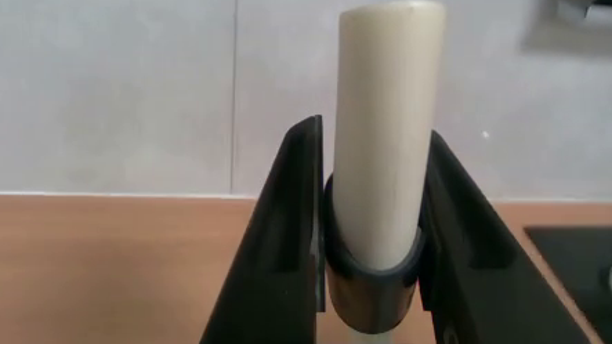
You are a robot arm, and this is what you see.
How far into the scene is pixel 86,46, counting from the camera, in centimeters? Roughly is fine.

62cm.

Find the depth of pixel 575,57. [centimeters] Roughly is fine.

70cm.

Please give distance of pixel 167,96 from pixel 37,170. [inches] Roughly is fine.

10in.

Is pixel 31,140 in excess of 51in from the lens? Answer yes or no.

No.

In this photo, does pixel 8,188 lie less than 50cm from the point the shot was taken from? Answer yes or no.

No.

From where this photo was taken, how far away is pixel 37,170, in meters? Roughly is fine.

0.73m.

